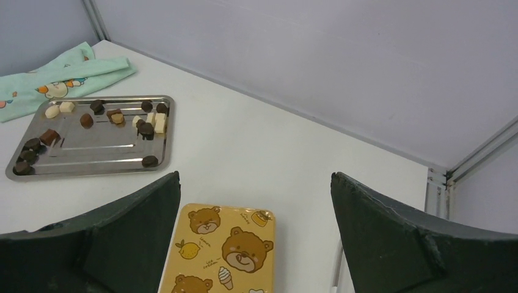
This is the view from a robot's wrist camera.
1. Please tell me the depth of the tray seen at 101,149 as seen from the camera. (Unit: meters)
I'd say 0.638 meters.
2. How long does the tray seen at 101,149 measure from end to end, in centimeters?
Best guess, 35.5 centimeters.
